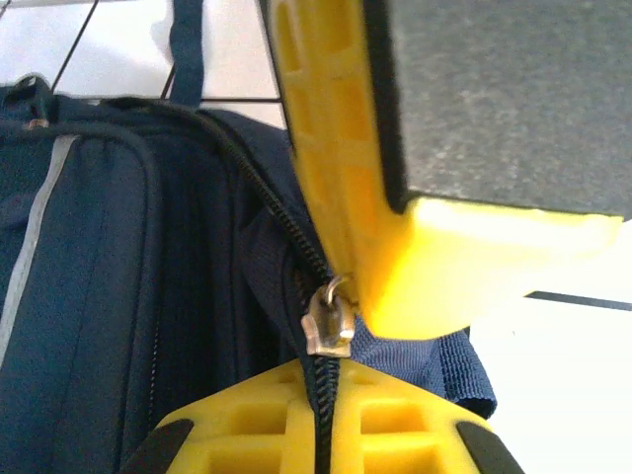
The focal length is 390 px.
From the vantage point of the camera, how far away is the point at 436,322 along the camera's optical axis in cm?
7.2

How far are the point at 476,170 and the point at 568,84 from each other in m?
0.013

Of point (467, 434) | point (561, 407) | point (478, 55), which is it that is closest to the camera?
point (478, 55)

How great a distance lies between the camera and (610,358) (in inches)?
6.05

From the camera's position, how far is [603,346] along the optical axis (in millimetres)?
156

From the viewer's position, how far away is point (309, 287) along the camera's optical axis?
0.292ft

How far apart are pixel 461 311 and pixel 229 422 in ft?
0.145

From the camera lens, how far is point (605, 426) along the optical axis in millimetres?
147

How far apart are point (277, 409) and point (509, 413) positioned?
0.410ft

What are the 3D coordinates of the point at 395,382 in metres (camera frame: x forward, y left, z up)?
(0.078, -0.016, -0.029)

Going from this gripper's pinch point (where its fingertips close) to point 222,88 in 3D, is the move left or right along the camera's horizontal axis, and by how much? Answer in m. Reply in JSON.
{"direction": "left", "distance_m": 0.060}

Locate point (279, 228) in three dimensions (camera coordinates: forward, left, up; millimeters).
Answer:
(101, 9, 3)

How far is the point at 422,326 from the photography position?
73 millimetres

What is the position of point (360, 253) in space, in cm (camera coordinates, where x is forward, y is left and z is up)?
(6.2, -0.7, -0.2)

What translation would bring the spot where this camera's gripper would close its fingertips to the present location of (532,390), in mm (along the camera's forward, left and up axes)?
(62, -86, -27)

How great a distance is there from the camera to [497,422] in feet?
0.506

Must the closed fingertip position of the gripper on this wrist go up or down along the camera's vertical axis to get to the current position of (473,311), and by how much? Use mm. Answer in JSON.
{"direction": "up", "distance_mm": 22}

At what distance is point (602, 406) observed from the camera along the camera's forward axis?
149 mm

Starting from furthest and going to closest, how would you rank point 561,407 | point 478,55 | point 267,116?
point 267,116, point 561,407, point 478,55

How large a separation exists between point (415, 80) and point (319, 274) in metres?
0.058

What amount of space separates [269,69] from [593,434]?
0.248 meters

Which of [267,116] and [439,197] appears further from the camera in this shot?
[267,116]

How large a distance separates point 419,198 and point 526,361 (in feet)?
0.491

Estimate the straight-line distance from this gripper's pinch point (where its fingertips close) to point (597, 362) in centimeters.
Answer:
12.8

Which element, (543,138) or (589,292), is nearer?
(543,138)

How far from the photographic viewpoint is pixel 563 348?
159 millimetres

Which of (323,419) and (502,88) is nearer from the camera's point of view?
(502,88)
